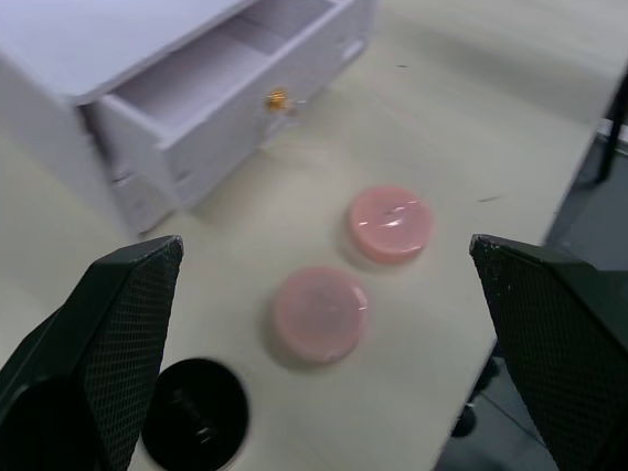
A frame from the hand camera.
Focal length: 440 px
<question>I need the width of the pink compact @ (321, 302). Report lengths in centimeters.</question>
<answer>5.1 centimeters</answer>
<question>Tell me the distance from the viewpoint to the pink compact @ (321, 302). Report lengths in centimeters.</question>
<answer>24.2 centimeters</answer>
